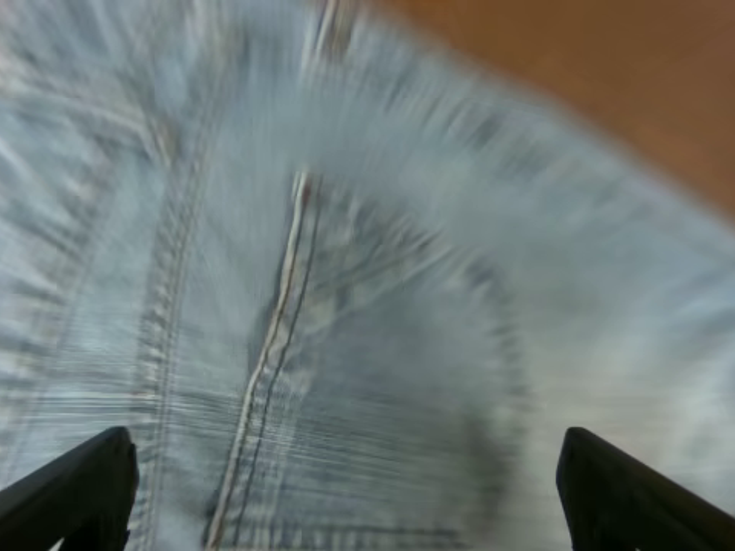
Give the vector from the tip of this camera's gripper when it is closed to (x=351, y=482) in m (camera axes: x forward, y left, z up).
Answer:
(0.106, 0.003, -0.051)

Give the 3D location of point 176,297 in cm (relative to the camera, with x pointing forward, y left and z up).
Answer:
(17.8, 6.9, -0.8)

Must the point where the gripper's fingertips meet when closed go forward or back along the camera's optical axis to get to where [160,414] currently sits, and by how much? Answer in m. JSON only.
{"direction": "forward", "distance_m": 0.073}

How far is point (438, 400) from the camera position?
0.737ft

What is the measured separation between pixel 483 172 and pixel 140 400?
0.18 meters

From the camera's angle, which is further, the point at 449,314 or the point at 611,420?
the point at 611,420

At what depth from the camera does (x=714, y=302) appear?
344mm

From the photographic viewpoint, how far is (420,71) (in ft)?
0.76

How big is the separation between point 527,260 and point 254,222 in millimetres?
147

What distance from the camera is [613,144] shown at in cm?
29.0

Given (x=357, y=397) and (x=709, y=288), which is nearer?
(x=357, y=397)

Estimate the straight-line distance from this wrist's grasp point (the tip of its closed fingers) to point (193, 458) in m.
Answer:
0.10

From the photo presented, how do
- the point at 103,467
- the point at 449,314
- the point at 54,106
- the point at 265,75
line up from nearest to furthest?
the point at 103,467
the point at 54,106
the point at 265,75
the point at 449,314

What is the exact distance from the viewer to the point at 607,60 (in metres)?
0.28

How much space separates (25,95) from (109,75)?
0.03m

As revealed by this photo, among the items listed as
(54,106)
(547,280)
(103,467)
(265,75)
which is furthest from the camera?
(547,280)

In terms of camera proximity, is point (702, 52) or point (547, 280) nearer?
point (547, 280)

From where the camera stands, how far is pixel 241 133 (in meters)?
0.20

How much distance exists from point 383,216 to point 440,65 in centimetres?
7.8

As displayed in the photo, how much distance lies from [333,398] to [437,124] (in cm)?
13.5

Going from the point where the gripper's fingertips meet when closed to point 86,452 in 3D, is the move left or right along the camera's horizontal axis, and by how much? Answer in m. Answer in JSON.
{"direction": "left", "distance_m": 0.041}

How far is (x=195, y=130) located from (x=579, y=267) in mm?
216

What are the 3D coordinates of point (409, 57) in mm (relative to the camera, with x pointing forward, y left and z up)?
(227, -19, 100)

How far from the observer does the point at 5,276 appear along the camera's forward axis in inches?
5.76

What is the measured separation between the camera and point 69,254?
0.16 metres

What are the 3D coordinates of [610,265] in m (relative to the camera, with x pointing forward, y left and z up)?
(0.296, -0.142, 0.006)

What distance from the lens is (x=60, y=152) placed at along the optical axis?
6.60 inches
